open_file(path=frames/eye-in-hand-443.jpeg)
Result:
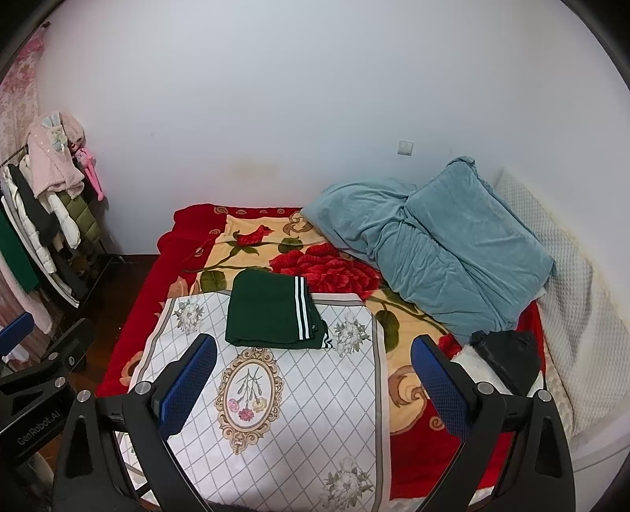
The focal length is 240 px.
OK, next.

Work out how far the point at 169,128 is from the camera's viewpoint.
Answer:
1027 mm
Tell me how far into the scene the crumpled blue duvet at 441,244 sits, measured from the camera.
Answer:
855 mm
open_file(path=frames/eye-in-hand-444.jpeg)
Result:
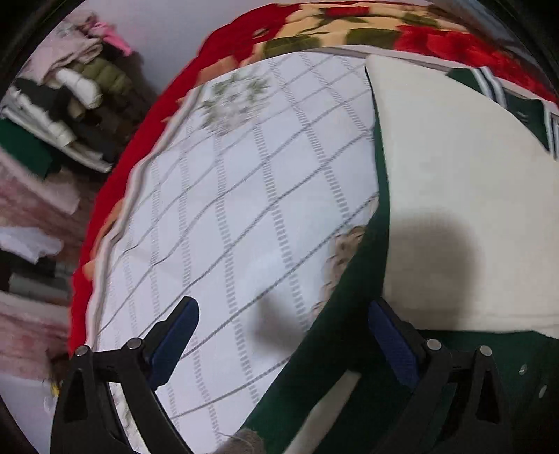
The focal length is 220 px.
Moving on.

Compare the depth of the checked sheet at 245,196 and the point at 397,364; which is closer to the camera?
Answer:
the point at 397,364
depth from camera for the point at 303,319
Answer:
154 mm
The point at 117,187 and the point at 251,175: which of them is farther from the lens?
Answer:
the point at 117,187
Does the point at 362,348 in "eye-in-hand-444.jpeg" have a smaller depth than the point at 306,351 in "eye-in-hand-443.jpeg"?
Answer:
yes
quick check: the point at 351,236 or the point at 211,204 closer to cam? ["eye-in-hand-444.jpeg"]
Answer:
the point at 351,236
